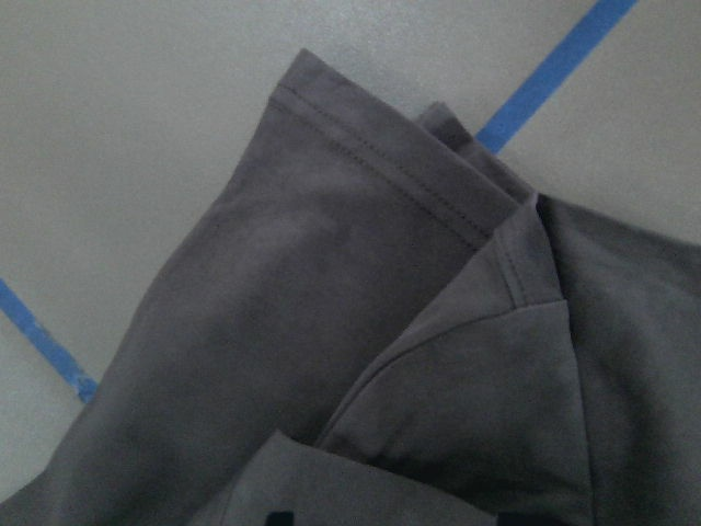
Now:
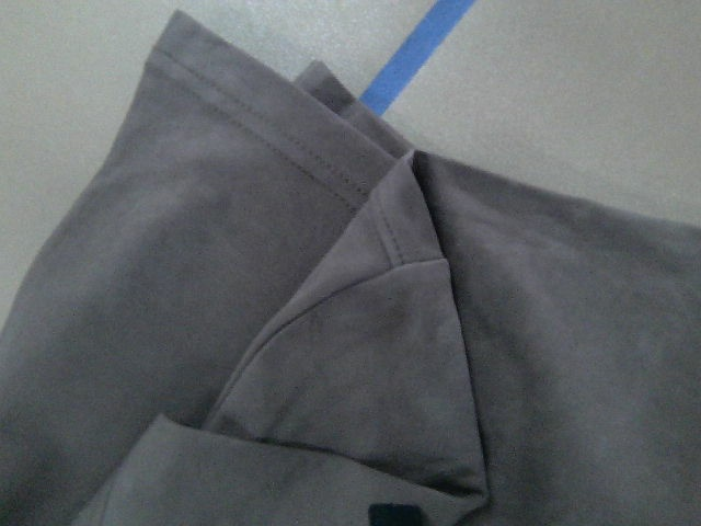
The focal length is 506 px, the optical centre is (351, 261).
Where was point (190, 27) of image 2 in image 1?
[315, 66]
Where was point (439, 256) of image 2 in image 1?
[560, 298]
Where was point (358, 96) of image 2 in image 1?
[475, 135]
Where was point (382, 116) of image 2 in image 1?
[497, 155]
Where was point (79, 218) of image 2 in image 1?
[201, 241]
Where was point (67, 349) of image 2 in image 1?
[191, 364]
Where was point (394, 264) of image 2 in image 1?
[518, 305]
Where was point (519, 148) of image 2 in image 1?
[636, 192]
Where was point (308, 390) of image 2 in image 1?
[420, 417]
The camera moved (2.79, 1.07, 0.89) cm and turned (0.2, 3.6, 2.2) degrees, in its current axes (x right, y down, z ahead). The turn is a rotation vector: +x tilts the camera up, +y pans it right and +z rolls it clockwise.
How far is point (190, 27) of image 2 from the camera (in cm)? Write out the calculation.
Same point in image 1: (315, 66)
Lens distortion: small
Without the rotation = (315, 66) rotated by (-0.2, -3.6, -2.2) degrees = (275, 69)
Disparity in x = 275 − 190 = 85 px
Pixels from centre = 275 − 351 = -76 px
Depth = (focal length × move right − pixels from centre × move ahead) ÷ disparity = (506 × 2.79 − (-76) × 0.89) ÷ 85 = (1411.74 − (-67.64)) ÷ 85 = 1479.38 ÷ 85 = 17.4 cm
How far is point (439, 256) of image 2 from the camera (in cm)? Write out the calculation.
Same point in image 1: (560, 298)
Lens distortion: small
Without the rotation = (560, 298) rotated by (-0.2, -3.6, -2.2) degrees = (525, 292)
Disparity in x = 525 − 439 = 86 px
Pixels from centre = 525 − 351 = 174 px
Depth = (focal length × move right − pixels from centre × move ahead) ÷ disparity = (506 × 2.79 − 174 × 0.89) ÷ 86 = (1411.74 − 154.86) ÷ 86 = 1256.88 ÷ 86 = 14.6 cm
